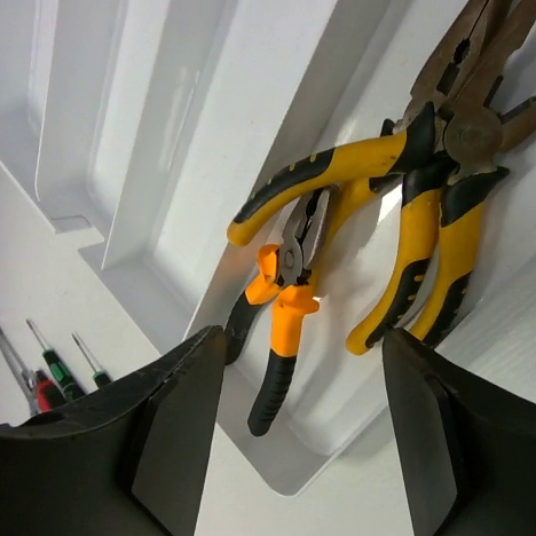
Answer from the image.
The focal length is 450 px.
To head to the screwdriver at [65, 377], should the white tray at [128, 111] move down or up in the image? down
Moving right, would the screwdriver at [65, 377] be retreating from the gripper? no
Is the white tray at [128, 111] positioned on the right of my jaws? no
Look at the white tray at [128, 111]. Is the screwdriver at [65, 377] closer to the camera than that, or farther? farther
